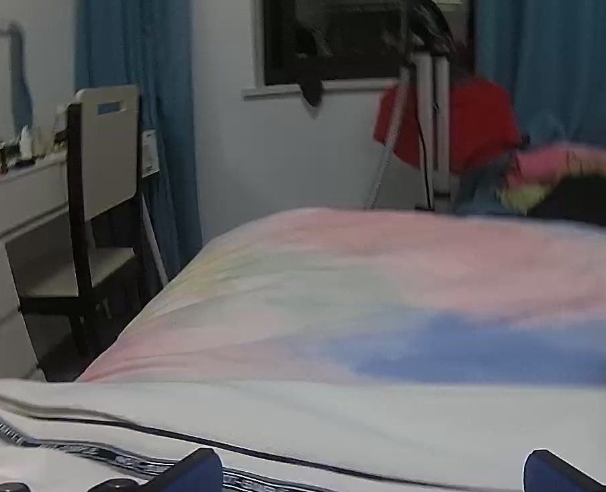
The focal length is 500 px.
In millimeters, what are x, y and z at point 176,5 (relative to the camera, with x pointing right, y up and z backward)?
(-545, 1008, -1872)

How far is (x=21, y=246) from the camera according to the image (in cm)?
156.2

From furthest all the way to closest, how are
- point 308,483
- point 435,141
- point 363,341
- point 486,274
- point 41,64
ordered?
point 41,64 > point 435,141 > point 486,274 > point 363,341 > point 308,483

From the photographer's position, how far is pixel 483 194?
1590 millimetres

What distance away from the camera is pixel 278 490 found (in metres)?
0.241

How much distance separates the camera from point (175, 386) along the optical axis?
12.65 inches

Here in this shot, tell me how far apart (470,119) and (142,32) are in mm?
1372

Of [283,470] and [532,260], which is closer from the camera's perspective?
[283,470]

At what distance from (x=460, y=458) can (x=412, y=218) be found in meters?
0.517

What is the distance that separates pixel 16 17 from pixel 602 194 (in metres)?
2.114

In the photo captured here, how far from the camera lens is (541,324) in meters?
0.455

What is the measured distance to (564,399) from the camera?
0.290 meters

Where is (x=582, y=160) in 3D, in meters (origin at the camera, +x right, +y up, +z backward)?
(0.895, 0.312, -1.446)

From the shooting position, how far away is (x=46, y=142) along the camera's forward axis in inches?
65.79

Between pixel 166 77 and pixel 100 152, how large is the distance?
72.5cm

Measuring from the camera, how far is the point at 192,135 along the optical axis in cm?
206.1

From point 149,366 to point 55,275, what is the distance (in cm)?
130.7

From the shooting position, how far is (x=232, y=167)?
210.5 cm

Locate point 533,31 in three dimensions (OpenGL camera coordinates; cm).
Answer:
(76.5, 79.0, -152.2)

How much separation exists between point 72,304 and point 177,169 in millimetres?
851

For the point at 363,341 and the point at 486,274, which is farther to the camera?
the point at 486,274

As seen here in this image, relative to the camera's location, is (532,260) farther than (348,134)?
No

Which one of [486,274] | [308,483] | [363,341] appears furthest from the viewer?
[486,274]
